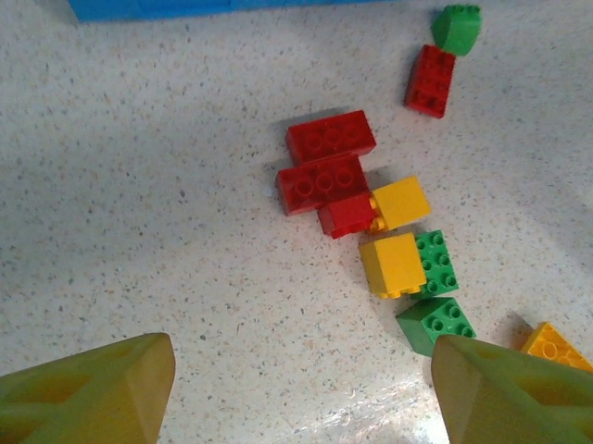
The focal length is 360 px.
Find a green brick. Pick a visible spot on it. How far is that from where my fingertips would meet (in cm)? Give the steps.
Where the fingertips would meet: pixel (301, 353), depth: about 9.3 cm
Green brick: pixel (431, 318), depth: about 24.7 cm
Ahead = object depth - fingertip depth = 24.7 - 9.3 = 15.4 cm
Right of the fingertips: about 9.1 cm
Down from the fingertips: about 3.3 cm
Distance = sqrt(ahead^2 + right^2 + down^2) = sqrt(15.4^2 + 9.1^2 + 3.3^2) = 18.2 cm
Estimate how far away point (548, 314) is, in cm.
30.6
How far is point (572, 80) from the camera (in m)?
0.365
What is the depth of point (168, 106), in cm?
27.9
